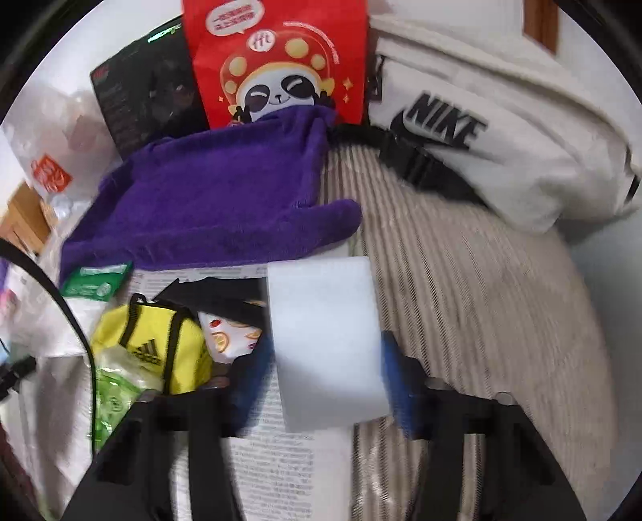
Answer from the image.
<question>Please report how much more distance separates the camera from the surface at (365, 100) than from the surface at (241, 366). Use millimeters. Just the number.</question>
<answer>177</answer>
<question>What's the spatial distance between the surface at (198, 263) and the surface at (365, 100)? Use millimeters. Just the number.</question>
<answer>279</answer>
<question>From the camera, how far is the surface at (182, 241)? Use millimeters. Just the number.</question>
<answer>170</answer>
<question>Length of the straight line joining the surface at (182, 241) and the surface at (235, 367)? Use millimeters. Just the number.</question>
<answer>130</answer>
<question>Estimate the distance from the camera to the surface at (314, 443). Use millimeters. Just the number.</question>
<answer>116</answer>
<question>So is the surface at (165, 352) further from the camera than 70mm, would you say? (yes/no)</question>
<answer>yes</answer>
<question>Which of the surface at (198, 263) or the surface at (235, 367) is the shorter distance from the camera?</question>
<answer>surface at (235, 367)</answer>
<question>What's the spatial distance between the surface at (314, 443) and the surface at (241, 366)? Use millimeters. Just the number.</question>
<answer>73</answer>
